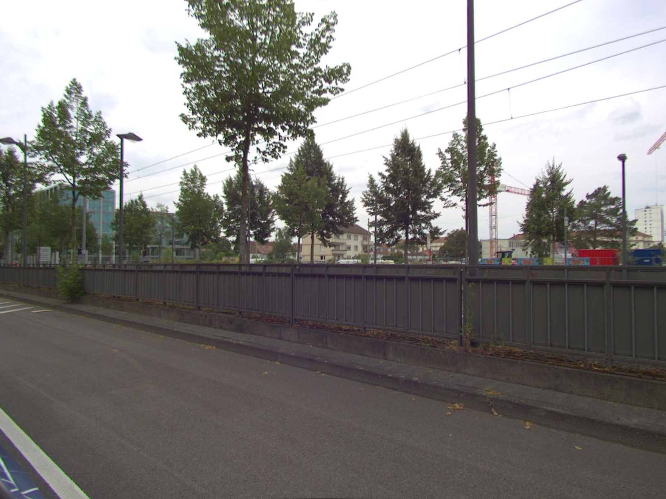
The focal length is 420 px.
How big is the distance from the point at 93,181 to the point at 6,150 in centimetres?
1084

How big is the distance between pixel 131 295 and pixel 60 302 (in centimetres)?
428

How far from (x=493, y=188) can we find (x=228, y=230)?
113 feet

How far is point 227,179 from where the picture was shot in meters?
43.4

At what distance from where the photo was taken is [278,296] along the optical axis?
6916 mm

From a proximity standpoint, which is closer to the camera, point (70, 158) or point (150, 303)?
point (150, 303)

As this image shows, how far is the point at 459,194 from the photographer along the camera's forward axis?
659 inches

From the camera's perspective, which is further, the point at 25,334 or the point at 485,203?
the point at 485,203

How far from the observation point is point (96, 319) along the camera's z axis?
993 centimetres

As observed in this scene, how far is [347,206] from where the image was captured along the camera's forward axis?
3789 centimetres

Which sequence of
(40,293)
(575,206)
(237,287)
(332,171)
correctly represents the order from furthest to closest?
1. (332,171)
2. (575,206)
3. (40,293)
4. (237,287)

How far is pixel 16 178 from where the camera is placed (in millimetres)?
21289

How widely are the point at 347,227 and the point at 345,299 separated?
3264 cm

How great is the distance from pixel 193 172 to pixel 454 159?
20.2m

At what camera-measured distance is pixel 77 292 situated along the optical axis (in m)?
12.5

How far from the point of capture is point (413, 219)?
101ft

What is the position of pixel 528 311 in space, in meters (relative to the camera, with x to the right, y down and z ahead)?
(2.05, 0.63, 4.39)

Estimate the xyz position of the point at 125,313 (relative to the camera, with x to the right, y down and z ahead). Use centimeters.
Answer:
(-512, 153, 1014)

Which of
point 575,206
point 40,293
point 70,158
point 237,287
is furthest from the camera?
point 575,206

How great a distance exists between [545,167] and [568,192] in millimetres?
2041

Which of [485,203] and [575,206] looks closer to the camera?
[485,203]

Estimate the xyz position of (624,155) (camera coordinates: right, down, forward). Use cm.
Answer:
(963, -302, 1386)

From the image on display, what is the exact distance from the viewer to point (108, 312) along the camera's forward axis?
10278 mm
